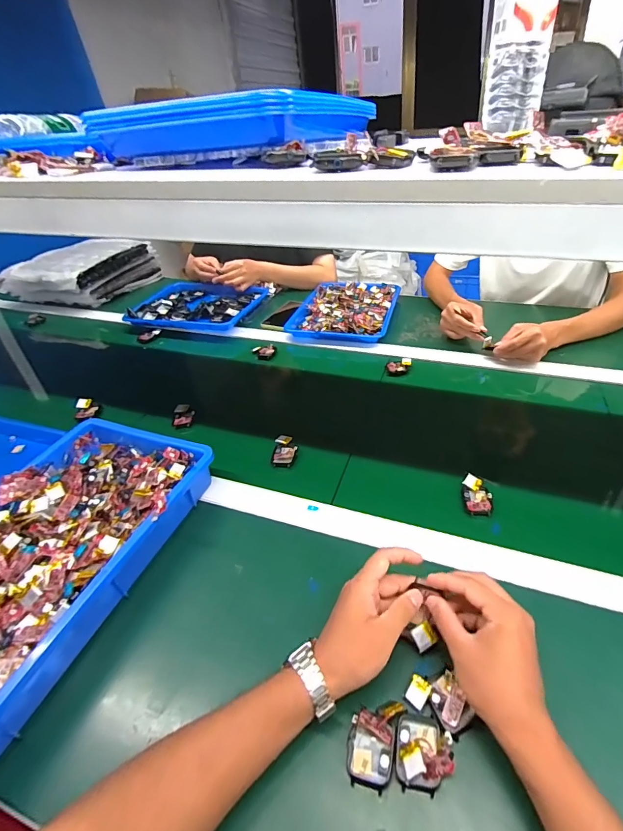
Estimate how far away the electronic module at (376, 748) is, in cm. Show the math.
Edges: (399, 702), (379, 793)
True size ≈ 8.1 cm
Size in the image = √((399 - 379)² + (793 - 702)²) = 93 px
Focal length ≈ 390 px
Depth = focal length × true size / size in the image = 390 × 8.1 / 93 = 34.0 cm
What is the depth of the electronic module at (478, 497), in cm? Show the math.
Edges: (472, 474), (472, 515)
True size ≈ 5.7 cm
Size in the image = 515 - 474 = 41 px
Depth = focal length × true size / size in the image = 390 × 5.7 / 41 = 54.2 cm
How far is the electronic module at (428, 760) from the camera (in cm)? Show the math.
Edges: (423, 717), (423, 792)
True size ≈ 6.3 cm
Size in the image = 792 - 717 = 75 px
Depth = focal length × true size / size in the image = 390 × 6.3 / 75 = 32.8 cm
